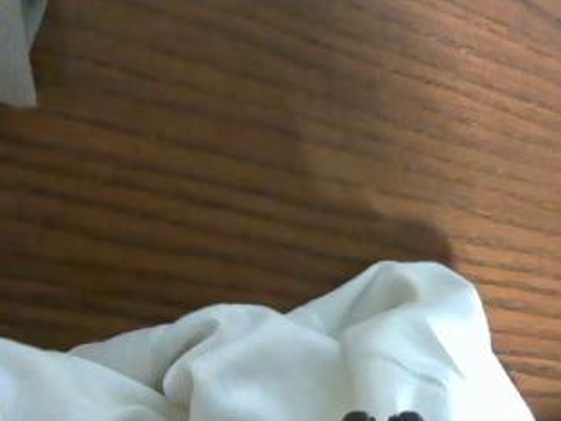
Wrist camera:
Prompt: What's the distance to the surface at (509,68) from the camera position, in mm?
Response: Looks like 160mm.

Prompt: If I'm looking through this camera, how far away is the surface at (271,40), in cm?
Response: Around 14.0cm.

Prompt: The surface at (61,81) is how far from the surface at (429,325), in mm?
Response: My estimate is 93mm.

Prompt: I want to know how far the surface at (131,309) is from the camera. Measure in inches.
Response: About 5.2in.

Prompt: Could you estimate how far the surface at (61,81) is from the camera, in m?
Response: 0.128m from the camera.

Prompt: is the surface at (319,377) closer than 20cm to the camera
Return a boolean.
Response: True

